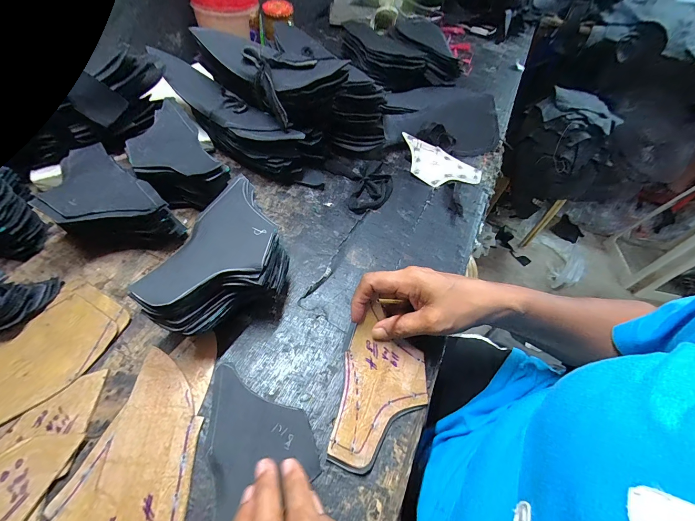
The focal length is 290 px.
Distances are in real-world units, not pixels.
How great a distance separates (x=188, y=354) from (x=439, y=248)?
0.308 meters

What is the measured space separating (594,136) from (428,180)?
95.1 cm

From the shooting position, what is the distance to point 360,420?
25.0 centimetres

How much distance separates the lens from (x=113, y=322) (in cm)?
28.3

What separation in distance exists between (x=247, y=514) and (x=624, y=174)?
200.3 centimetres

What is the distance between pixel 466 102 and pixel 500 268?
1.049 m

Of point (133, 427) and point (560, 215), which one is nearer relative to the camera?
point (133, 427)

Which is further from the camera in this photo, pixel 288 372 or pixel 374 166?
pixel 374 166

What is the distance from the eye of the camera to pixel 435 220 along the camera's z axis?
417 mm

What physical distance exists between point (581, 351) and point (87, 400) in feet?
1.481

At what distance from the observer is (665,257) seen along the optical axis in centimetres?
123.1

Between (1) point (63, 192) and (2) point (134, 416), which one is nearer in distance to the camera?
(2) point (134, 416)

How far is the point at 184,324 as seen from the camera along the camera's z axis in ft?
0.782

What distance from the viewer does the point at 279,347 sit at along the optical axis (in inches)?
11.35

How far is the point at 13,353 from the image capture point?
0.262 metres

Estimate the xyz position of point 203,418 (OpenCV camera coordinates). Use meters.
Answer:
(-0.120, 0.131, 0.245)

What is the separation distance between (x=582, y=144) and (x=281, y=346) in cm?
123.1

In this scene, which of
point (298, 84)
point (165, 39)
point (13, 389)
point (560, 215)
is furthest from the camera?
point (560, 215)

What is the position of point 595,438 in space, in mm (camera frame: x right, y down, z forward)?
(135, 97, 161)

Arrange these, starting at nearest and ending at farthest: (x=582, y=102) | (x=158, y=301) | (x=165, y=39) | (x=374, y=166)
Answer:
(x=158, y=301) < (x=374, y=166) < (x=165, y=39) < (x=582, y=102)

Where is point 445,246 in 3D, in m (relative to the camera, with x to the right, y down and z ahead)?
(0.129, -0.019, 0.390)

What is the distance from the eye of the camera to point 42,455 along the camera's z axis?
0.719 feet

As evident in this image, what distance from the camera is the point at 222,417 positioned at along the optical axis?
247 mm
